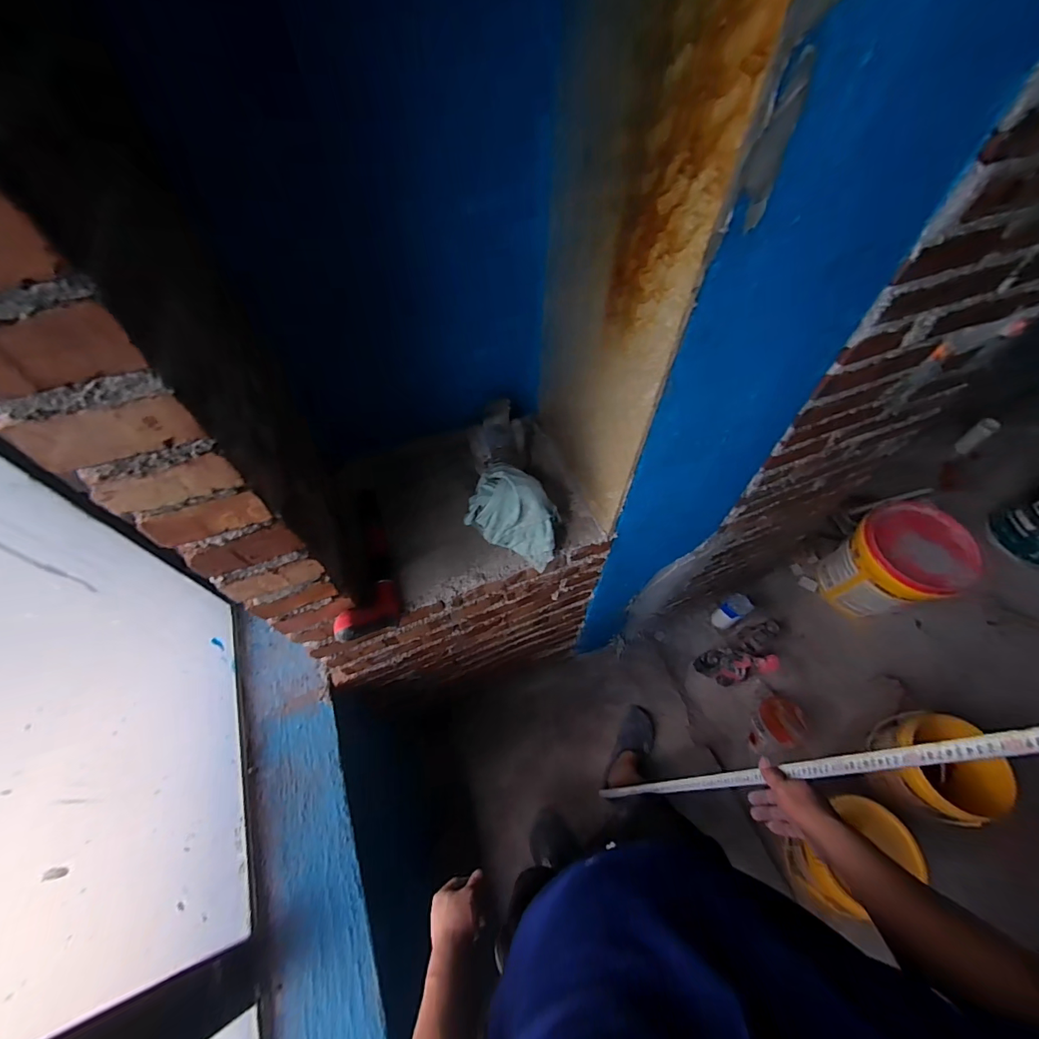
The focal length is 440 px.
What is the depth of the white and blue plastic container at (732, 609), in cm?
155.6
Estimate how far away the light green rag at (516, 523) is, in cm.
72.2
